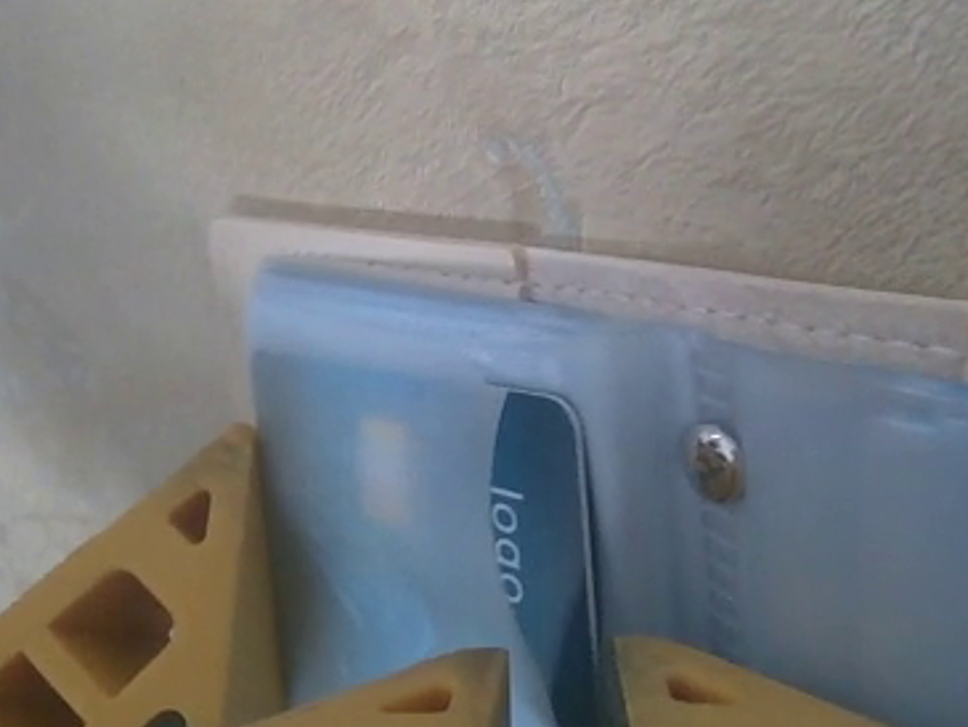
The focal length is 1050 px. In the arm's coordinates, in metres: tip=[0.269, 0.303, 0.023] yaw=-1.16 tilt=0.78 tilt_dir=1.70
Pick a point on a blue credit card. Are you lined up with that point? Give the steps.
Blue credit card: pixel (544, 531)
Spot straight below the gripper: (604, 662)
Gap right in the picture ≈ -0.007 m
Gap up in the picture ≈ 0.011 m
Picture right, in the arm's axes = (cos(yaw), sin(yaw)) = (cos(-1.16), sin(-1.16)) = (0.399, -0.917)
Picture up, in the arm's axes = (-sin(yaw), cos(yaw)) = (0.917, 0.399)
Move = gap right × picture right + gap up × picture up = -0.007 × (0.399, -0.917) + 0.011 × (0.917, 0.399) = (0.007, 0.011) m
New position = tip + move = (0.269, 0.303) + (0.007, 0.011) = (0.276, 0.314) m
Distance to move = √(0.007² + 0.011²) = 0.013 m
Lined up (within 0.02 m)? 0.013 < 0.02, so yes
